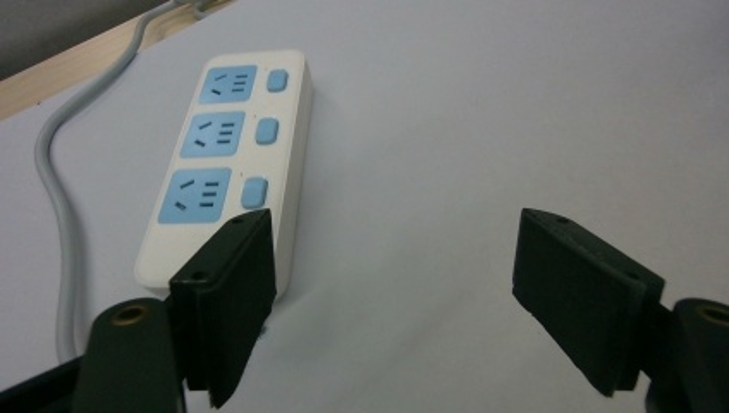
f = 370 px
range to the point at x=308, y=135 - 0.251 m
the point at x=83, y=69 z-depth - 0.345 m
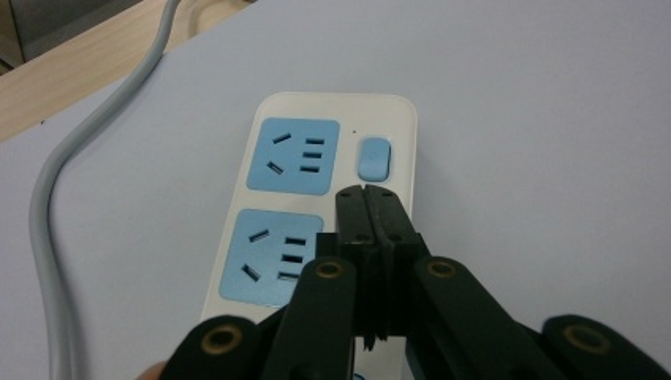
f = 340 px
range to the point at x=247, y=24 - 0.217 m
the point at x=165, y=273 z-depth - 0.159 m
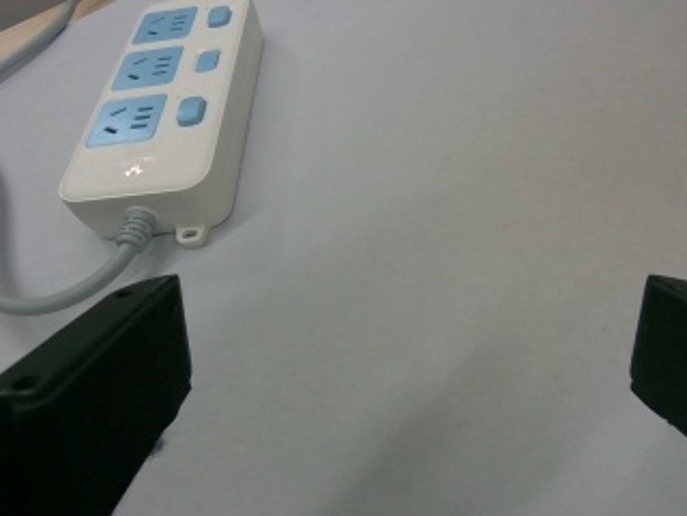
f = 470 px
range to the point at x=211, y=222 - 0.216 m
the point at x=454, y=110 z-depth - 0.243 m
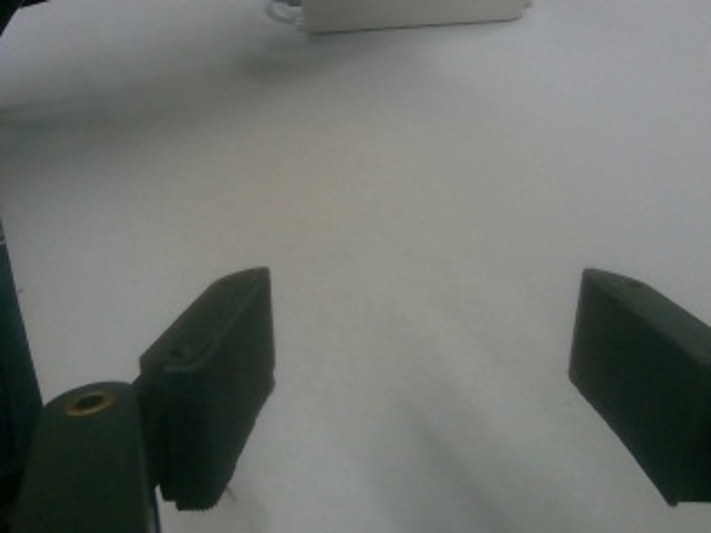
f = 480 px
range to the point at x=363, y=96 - 0.297 m
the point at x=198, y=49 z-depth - 0.366 m
